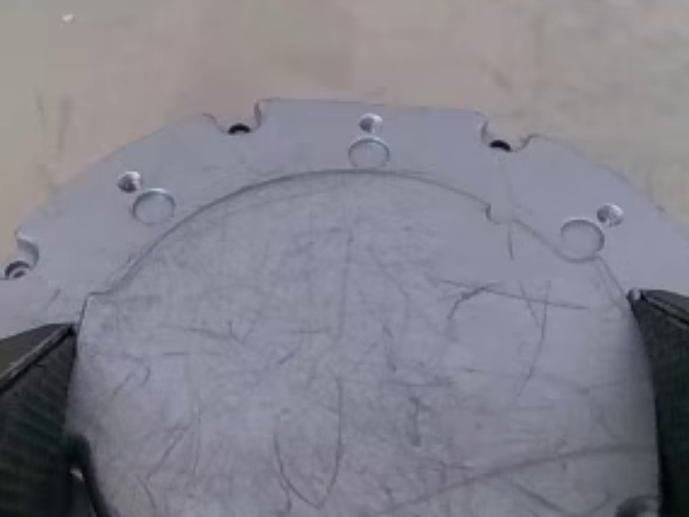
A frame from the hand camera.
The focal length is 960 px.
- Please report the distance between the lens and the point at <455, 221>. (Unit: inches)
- approx. 4 in
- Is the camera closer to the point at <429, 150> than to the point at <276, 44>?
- yep
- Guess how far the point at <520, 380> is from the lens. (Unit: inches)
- approx. 4 in
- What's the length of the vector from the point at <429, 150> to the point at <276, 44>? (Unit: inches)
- approx. 3 in
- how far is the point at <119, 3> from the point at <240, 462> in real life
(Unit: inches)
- approx. 5 in
